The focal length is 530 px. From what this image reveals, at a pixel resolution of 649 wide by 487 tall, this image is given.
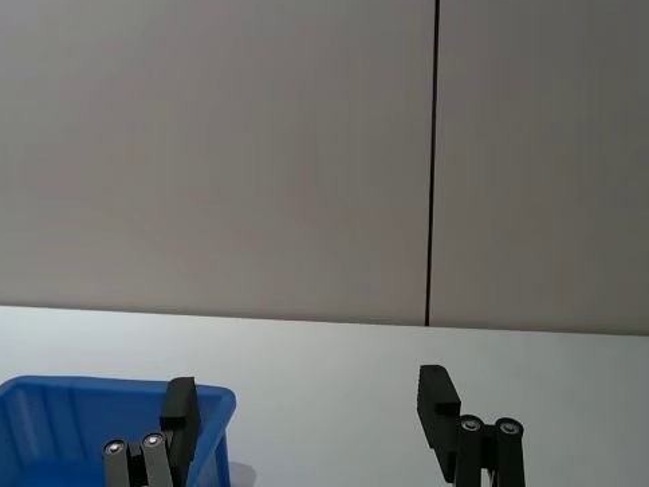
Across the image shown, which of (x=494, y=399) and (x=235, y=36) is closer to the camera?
(x=494, y=399)

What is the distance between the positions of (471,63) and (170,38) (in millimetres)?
304

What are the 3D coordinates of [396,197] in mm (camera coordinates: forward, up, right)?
(560, 47, 74)

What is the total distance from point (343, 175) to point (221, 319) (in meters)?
0.224

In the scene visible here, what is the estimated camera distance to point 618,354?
0.521 m

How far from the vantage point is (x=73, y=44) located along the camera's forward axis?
557mm

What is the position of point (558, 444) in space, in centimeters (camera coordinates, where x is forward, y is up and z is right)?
(40.7, -15.3, 17.7)

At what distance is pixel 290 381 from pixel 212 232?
205 millimetres

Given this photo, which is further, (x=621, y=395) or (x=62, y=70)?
(x=62, y=70)

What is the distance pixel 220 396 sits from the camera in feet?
1.169

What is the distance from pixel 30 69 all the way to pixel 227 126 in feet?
0.768

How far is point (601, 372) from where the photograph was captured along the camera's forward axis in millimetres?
496

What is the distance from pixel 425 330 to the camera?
583mm

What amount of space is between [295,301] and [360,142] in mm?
198

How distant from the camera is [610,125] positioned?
0.502 m

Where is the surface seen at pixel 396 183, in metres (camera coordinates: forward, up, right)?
(0.555, 0.062, 0.074)

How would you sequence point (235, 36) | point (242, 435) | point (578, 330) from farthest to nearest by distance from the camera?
point (578, 330), point (235, 36), point (242, 435)

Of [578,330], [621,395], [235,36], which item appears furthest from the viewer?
[578,330]

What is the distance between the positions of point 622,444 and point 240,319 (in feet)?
1.290

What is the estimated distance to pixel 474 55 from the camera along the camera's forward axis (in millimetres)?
506

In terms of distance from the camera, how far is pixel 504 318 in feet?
1.912

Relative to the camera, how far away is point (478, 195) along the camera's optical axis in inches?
21.44
